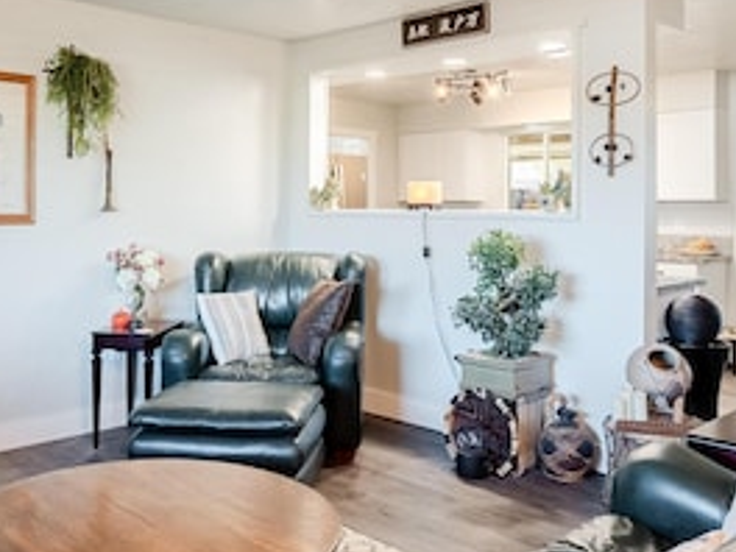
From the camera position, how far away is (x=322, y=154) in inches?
212

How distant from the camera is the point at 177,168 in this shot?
15.7ft

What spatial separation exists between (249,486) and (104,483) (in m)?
0.45

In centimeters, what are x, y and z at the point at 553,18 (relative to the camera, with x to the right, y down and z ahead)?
(96, -136, 394)

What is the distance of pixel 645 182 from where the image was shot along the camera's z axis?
147 inches

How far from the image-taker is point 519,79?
7.07 meters

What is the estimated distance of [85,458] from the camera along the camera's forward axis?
4024 millimetres

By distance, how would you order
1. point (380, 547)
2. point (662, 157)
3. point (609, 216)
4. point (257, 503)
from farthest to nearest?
point (662, 157), point (609, 216), point (380, 547), point (257, 503)

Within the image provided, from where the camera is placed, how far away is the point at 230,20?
4678 millimetres

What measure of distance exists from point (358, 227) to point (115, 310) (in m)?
1.59

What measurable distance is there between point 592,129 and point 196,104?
2484 mm

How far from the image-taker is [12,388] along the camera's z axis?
13.7ft

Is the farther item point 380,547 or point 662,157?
point 662,157

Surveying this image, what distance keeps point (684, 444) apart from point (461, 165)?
625cm

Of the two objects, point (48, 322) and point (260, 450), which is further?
point (48, 322)

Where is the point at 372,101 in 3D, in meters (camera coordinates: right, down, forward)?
(0.03, -1.96, 8.38)

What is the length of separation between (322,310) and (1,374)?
177 centimetres

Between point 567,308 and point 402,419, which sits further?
point 402,419

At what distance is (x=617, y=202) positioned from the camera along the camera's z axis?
382cm

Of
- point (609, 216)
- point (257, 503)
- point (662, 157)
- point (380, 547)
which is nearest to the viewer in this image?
point (257, 503)

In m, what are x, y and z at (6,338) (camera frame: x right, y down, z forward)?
(-1.96, 0.32, 4.15)

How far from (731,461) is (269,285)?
271 centimetres

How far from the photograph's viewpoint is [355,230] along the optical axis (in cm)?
501
